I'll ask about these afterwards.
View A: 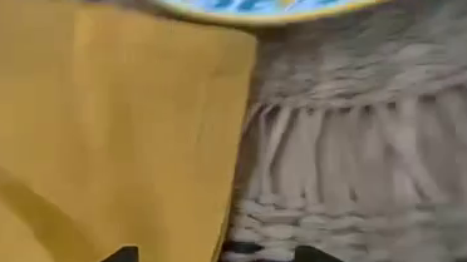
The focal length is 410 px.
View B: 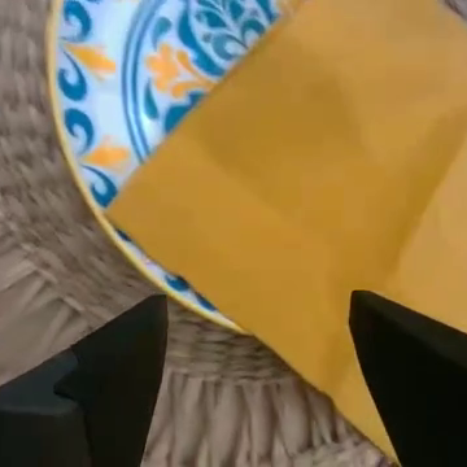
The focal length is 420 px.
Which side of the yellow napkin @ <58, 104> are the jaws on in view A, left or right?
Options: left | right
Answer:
right
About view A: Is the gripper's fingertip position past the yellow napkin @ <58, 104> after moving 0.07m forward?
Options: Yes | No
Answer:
No
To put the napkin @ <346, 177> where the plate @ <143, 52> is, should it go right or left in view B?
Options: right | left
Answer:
left
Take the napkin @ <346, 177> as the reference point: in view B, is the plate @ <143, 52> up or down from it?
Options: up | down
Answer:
up
